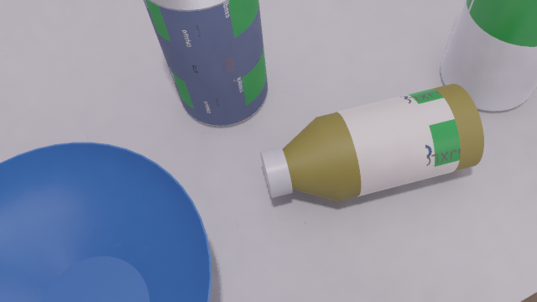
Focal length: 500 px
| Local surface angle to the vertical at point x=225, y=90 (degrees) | 0 |
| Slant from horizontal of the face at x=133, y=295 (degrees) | 0 |
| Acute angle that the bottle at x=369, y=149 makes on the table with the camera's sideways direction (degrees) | 14 |
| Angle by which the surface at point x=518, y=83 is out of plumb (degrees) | 0 |
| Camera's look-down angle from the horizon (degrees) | 61 |
